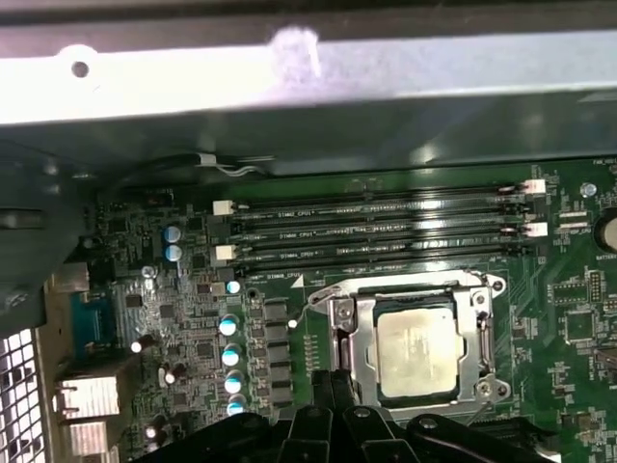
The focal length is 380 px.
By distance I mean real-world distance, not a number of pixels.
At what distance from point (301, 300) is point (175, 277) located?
64 mm

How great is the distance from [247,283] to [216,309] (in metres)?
0.020

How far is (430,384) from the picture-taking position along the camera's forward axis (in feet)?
0.628

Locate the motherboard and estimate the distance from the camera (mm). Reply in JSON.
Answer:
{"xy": [569, 284], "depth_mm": 202}

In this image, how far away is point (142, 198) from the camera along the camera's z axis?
18.8 cm

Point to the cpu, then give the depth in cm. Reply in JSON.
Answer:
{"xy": [416, 348], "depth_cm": 19.0}

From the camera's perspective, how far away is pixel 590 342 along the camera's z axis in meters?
0.204

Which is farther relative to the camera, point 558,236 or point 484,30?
point 558,236

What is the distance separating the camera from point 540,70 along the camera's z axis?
0.143ft

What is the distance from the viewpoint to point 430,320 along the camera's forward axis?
190 mm

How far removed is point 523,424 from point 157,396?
0.191 metres

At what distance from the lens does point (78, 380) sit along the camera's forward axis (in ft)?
0.526

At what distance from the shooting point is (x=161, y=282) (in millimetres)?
190

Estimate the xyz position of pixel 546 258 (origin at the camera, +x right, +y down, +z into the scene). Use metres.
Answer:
(0.126, 0.012, 0.201)

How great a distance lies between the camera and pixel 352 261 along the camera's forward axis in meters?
0.194

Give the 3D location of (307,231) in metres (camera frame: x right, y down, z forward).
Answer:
(0.000, -0.002, 0.191)

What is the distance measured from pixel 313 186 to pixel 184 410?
0.131 metres

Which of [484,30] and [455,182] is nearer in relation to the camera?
[484,30]

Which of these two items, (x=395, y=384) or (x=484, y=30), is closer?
(x=484, y=30)
